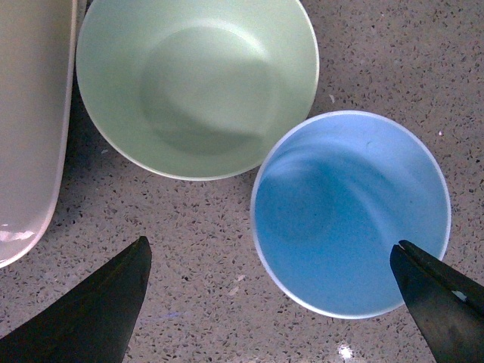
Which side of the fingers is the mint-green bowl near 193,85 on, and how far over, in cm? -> 3.9 to the left
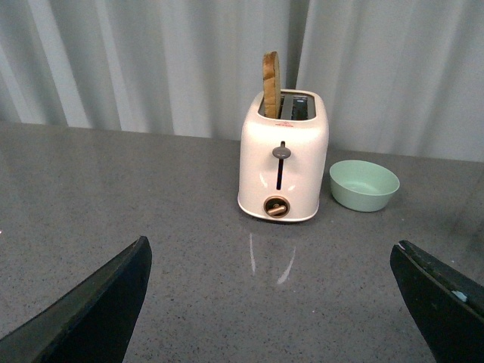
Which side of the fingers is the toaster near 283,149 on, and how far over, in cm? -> 4.5 to the right
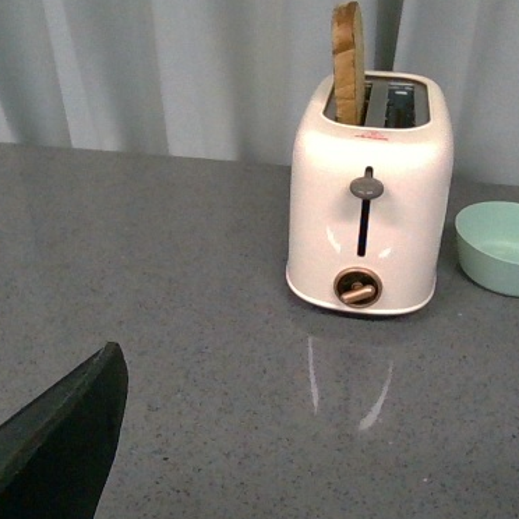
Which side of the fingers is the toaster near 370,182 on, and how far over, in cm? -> 4.5 to the right
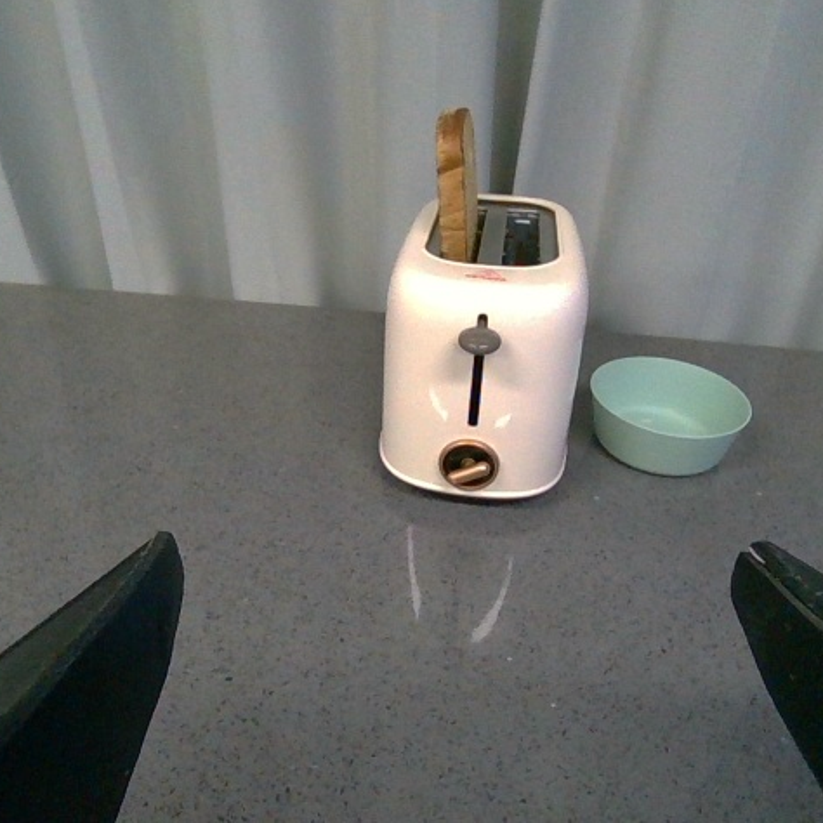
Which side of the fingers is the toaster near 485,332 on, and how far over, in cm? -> 4.5 to the right
